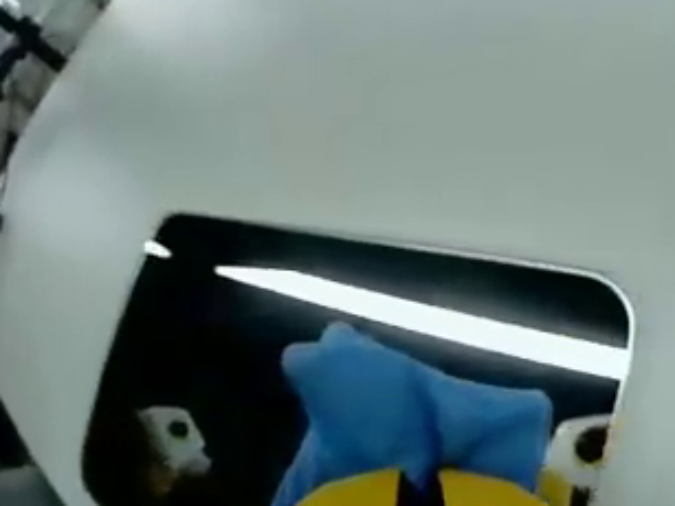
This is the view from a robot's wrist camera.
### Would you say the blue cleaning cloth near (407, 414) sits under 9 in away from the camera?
Yes

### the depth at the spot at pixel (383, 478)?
Looks like 99 mm.

